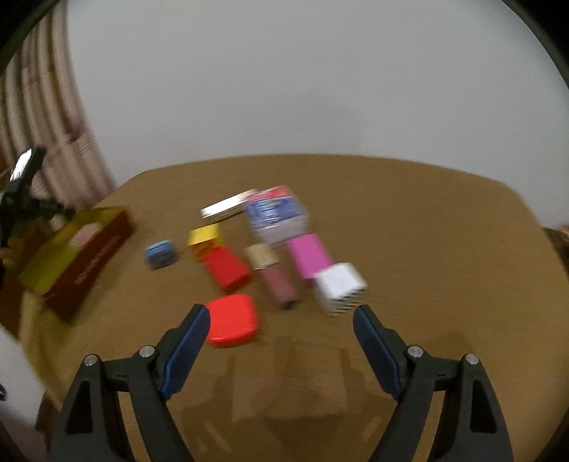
[request] Depth to point (218, 109), please. Answer in cm. No need to be exact.
[reply] 48
[request] Compare the depth of point (118, 141) and point (423, 198). Which is farther?
[reply] point (118, 141)
[request] I'm trying to figure out if point (298, 403) or point (258, 158) is closer to the camera. Which?
[reply] point (298, 403)
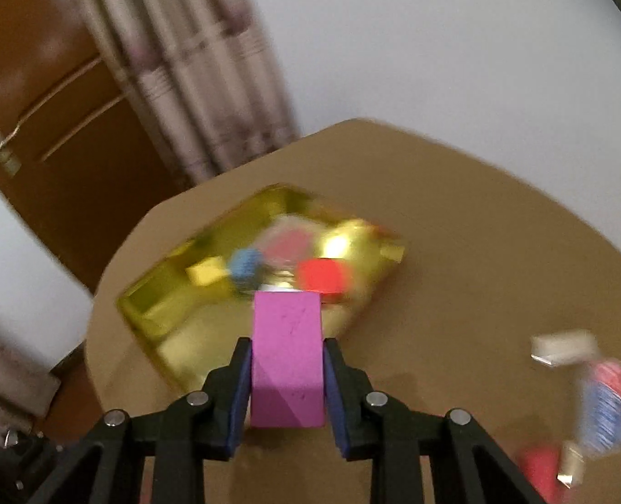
[request] Depth to point (158, 249), please. Answer in cm. No need to be exact.
[reply] 40
[request] Compare the depth of point (351, 209) and point (168, 304). Which is farther?
[reply] point (351, 209)
[request] I'm trying to figure out if point (195, 250) or point (205, 183) is closer to the camera. Which?
[reply] point (195, 250)
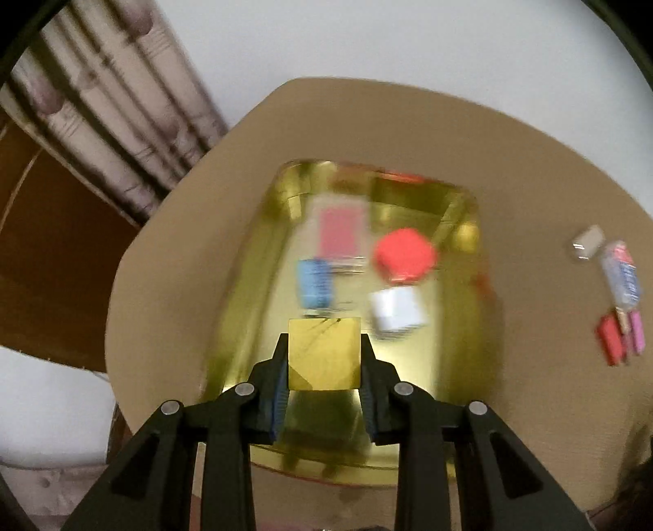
[request] Depth to point (183, 278), please. Answer in cm. No need to be exact.
[reply] 24
[request] Compare the depth of point (437, 152) and point (243, 102). Which is farther?
[reply] point (243, 102)
[request] I'm trying to figure out if point (347, 81) or point (474, 168) is closer to the camera. Which?
[reply] point (474, 168)
